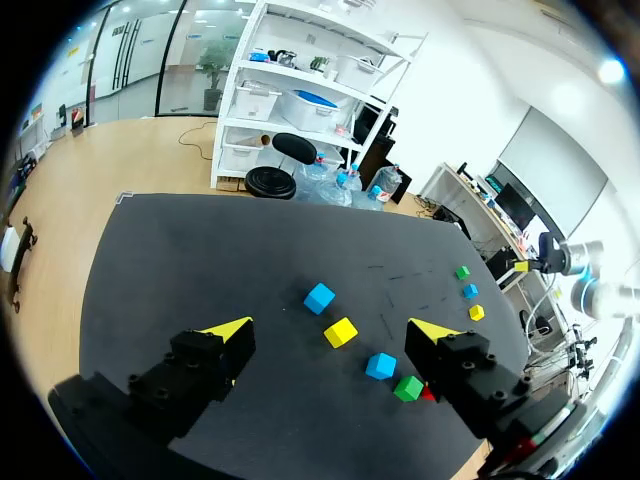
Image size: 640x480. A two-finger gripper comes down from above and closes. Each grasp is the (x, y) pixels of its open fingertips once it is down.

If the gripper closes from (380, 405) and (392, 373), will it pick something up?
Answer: No

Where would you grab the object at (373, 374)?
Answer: [[366, 383], [385, 352]]

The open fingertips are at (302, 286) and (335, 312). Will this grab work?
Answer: Yes

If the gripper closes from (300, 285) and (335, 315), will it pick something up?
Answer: Yes

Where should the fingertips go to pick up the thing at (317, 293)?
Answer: [[303, 291], [329, 312]]

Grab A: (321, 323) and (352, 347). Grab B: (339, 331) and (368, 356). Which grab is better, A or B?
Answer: A

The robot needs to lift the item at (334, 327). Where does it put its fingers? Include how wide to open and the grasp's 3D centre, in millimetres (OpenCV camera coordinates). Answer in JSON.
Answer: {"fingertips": [[326, 317], [350, 353]], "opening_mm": 64, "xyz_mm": [12, 131, 284]}

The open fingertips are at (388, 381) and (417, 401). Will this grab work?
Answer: Yes

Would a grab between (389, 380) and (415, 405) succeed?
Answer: Yes

